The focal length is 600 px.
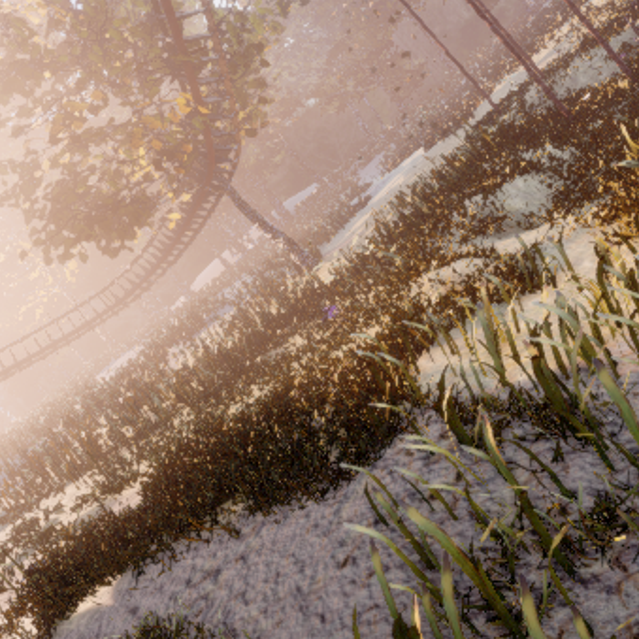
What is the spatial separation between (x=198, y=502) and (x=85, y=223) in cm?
1891

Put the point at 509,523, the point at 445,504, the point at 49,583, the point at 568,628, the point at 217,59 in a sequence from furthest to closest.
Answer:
1. the point at 217,59
2. the point at 49,583
3. the point at 445,504
4. the point at 509,523
5. the point at 568,628

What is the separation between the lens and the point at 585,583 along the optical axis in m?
4.20

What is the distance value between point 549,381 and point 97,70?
23830mm

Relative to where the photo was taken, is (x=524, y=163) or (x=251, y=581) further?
(x=524, y=163)

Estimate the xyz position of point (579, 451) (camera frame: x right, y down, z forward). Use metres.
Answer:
(2.18, 1.13, 5.42)

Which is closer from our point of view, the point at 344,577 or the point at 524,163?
the point at 344,577

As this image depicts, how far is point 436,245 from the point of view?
16.8m

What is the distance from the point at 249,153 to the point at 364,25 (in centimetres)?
2068

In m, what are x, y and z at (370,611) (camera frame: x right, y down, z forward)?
(0.40, 2.50, 5.20)

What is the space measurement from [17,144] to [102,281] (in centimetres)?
1806

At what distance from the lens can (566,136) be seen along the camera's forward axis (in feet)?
60.6

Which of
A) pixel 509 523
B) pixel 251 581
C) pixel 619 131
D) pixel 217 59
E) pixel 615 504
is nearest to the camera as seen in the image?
pixel 615 504

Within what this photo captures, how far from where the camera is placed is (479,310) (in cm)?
787

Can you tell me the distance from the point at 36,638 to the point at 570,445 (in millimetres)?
8283

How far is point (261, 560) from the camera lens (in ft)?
23.6

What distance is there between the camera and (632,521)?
4.15 m

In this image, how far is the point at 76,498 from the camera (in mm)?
15478

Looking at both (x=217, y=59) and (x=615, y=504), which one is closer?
(x=615, y=504)

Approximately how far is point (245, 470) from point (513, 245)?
342 inches

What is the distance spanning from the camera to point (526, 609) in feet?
9.81

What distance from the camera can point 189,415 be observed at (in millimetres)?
17254

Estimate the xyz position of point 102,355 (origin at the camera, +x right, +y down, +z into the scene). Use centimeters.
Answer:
(-2204, 361, 5858)
